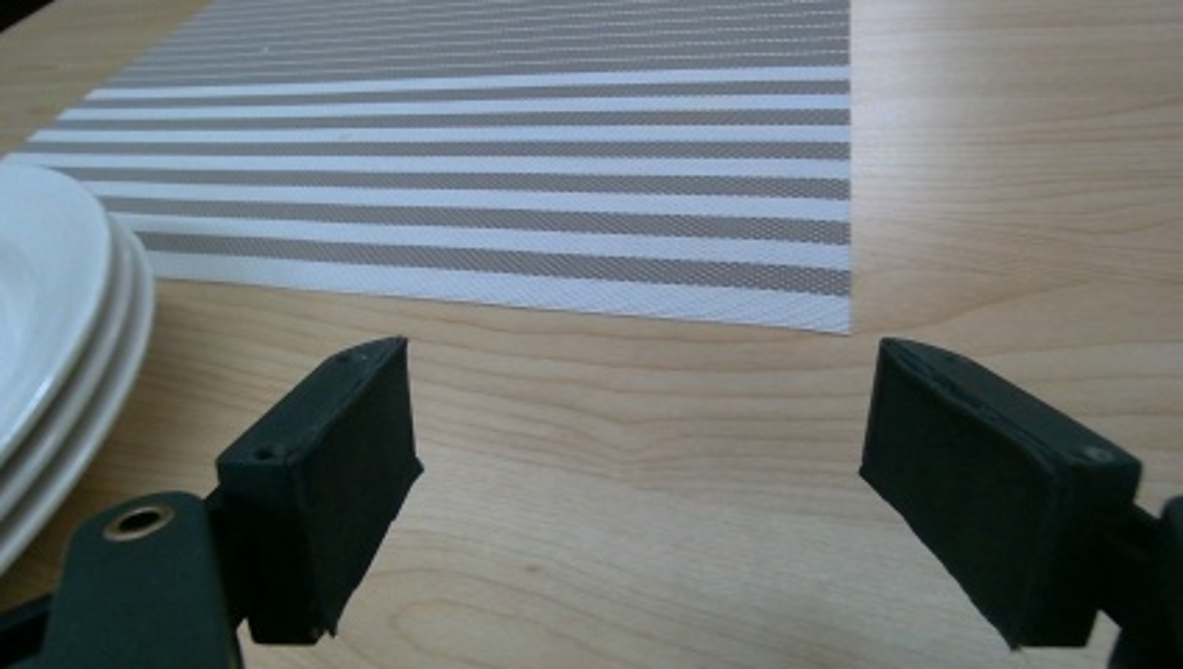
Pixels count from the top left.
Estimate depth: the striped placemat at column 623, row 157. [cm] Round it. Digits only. 25
